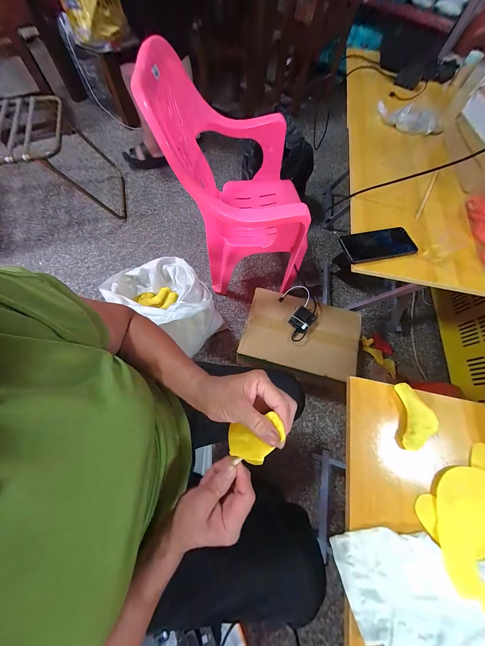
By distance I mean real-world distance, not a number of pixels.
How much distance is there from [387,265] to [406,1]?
97.37 inches

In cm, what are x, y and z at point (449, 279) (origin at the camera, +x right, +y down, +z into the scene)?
(45.4, -9.4, 46.1)

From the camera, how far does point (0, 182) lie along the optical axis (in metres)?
1.236

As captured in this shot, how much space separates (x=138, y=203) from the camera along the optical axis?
1235 millimetres

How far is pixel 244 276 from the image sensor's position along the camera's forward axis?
1075 millimetres

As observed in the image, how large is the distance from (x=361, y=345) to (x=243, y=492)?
2.917ft

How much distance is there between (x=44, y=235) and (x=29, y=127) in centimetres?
91.5

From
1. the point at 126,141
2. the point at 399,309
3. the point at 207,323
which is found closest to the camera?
the point at 207,323

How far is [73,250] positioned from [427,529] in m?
1.566

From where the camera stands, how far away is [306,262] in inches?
45.49

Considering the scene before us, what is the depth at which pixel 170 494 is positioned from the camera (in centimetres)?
30.1

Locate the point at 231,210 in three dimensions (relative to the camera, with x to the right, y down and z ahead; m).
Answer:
(-0.031, -0.317, 0.590)

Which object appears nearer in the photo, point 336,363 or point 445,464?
point 445,464

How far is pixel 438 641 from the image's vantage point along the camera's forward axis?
26.9 cm

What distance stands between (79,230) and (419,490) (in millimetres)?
1627

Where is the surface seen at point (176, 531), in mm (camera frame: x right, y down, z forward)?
(-74, 235, 238)

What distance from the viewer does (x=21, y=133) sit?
145.5cm

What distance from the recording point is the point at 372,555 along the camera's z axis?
0.988ft

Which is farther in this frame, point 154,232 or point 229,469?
point 154,232

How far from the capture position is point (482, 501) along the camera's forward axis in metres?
0.325

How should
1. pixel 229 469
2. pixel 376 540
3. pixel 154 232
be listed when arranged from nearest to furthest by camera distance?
pixel 229 469 < pixel 376 540 < pixel 154 232

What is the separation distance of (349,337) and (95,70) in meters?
2.246
